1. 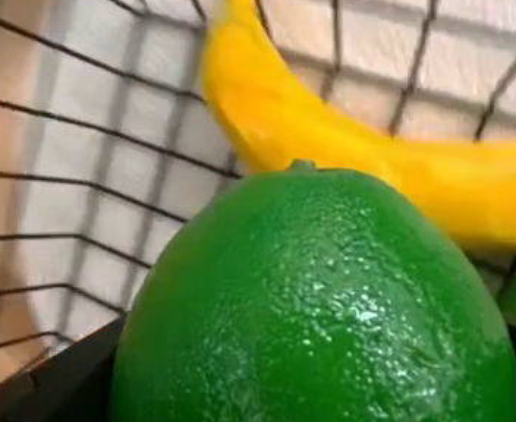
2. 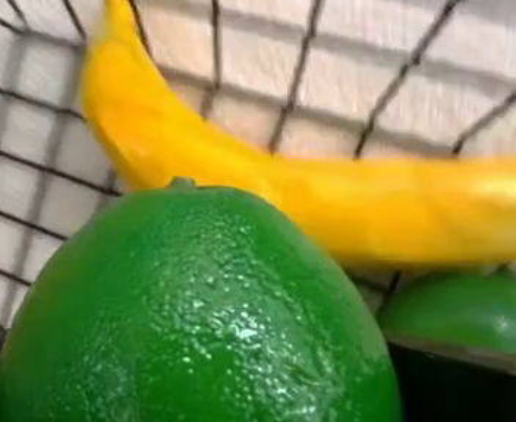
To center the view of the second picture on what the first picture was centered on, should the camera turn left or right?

left

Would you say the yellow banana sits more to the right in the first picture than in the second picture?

yes

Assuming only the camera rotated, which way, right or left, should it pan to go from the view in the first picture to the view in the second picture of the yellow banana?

right

